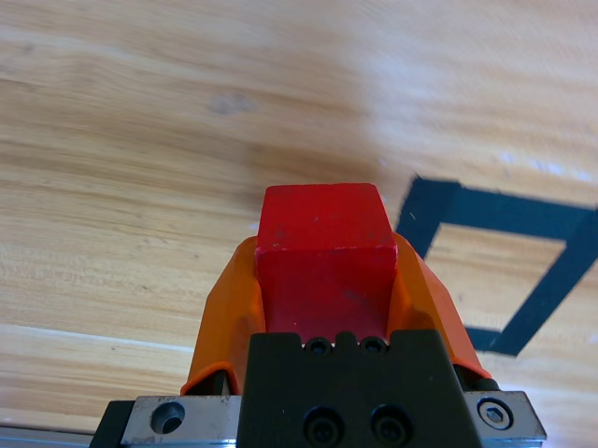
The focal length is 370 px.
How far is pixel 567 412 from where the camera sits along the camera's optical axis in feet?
0.820

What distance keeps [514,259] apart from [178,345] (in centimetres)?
18.6

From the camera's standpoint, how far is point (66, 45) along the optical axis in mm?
125

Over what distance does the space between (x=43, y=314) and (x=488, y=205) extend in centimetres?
23.4

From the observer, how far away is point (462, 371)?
0.276 ft

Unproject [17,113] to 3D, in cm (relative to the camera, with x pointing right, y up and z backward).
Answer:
(-10.7, 4.3, -13.9)

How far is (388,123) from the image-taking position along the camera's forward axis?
0.140m

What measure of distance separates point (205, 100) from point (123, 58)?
0.100 ft

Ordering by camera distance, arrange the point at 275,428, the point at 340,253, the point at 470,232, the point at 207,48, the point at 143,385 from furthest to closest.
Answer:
1. the point at 143,385
2. the point at 470,232
3. the point at 207,48
4. the point at 340,253
5. the point at 275,428

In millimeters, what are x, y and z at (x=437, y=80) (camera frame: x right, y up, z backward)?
(50, 52, -130)

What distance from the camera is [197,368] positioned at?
8.6cm

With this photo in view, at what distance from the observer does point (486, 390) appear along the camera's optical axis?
8.1 cm

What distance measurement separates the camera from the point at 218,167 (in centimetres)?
15.1

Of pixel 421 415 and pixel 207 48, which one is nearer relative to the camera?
pixel 421 415

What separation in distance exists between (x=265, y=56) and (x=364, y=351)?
102 mm

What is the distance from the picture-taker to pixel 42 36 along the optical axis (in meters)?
0.124

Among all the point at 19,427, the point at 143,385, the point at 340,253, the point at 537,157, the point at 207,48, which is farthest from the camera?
the point at 19,427

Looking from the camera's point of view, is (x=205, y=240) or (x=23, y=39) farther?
(x=205, y=240)

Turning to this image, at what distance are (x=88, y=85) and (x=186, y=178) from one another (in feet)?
0.158

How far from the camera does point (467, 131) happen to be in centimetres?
14.1

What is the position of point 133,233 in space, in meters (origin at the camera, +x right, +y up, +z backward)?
(-0.076, -0.003, -0.169)

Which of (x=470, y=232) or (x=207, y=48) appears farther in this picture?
(x=470, y=232)

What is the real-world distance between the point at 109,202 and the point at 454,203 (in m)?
0.150
